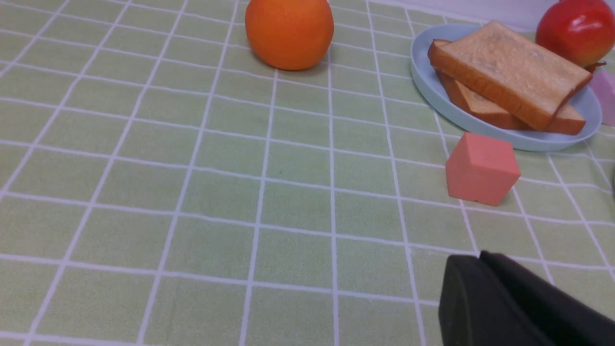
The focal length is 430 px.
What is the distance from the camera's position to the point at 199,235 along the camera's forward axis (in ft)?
0.784

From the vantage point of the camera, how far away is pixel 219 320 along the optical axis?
20.4 cm

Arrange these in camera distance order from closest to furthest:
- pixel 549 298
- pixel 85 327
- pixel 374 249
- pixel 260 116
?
pixel 549 298 → pixel 85 327 → pixel 374 249 → pixel 260 116

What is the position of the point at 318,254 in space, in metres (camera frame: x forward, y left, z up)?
(0.245, -0.005, -0.043)

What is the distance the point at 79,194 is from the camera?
243mm

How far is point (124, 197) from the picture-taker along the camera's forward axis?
0.249 m

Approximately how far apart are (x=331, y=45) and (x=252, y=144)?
17.5 centimetres

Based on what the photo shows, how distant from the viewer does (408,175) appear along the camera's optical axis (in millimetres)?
311

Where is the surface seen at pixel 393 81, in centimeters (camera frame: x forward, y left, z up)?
(40.2, -7.8, 9.0)

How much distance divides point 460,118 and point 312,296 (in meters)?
0.210

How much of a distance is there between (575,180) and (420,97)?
0.461 ft

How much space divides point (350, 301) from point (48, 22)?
32.5 cm

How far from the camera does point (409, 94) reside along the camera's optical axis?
15.32 inches

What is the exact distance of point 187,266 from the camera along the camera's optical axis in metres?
0.223

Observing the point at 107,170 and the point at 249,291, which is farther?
the point at 107,170

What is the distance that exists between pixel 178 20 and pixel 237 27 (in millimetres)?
54

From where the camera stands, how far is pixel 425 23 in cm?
50.9

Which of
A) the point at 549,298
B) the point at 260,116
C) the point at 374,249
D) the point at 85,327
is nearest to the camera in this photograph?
the point at 549,298

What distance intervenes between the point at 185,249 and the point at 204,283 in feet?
0.079

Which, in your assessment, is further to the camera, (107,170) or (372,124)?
(372,124)

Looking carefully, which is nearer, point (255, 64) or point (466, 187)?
point (466, 187)

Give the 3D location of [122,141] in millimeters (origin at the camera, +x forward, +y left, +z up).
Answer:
(281, 121, 24)

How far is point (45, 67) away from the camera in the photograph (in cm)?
31.4
